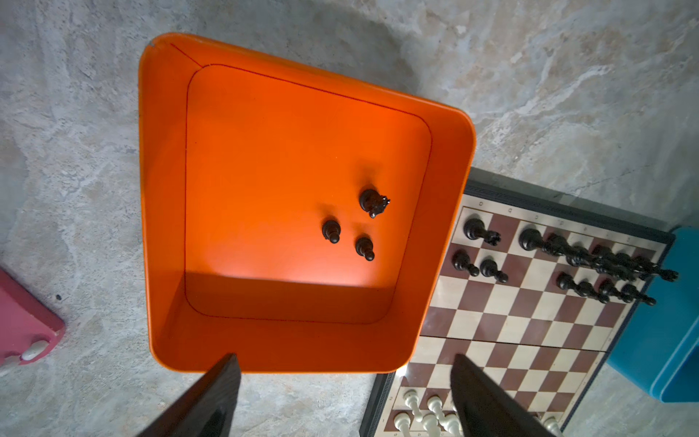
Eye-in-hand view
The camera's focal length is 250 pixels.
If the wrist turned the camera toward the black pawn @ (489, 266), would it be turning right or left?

Right.

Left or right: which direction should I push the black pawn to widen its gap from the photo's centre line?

Right.

